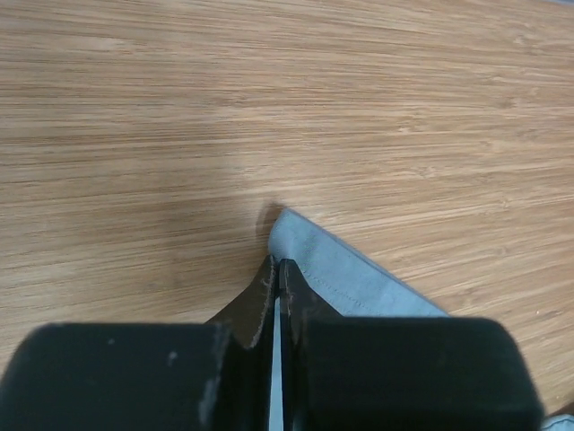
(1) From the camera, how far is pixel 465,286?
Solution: Roughly 203 millimeters from the viewpoint.
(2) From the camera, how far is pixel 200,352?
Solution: Roughly 32 millimeters from the viewpoint.
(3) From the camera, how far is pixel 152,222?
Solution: Roughly 130 millimeters from the viewpoint.
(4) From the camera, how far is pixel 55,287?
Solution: Roughly 123 millimeters from the viewpoint.
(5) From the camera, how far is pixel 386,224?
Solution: Roughly 171 millimeters from the viewpoint.
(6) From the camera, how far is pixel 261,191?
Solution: Roughly 144 millimeters from the viewpoint.
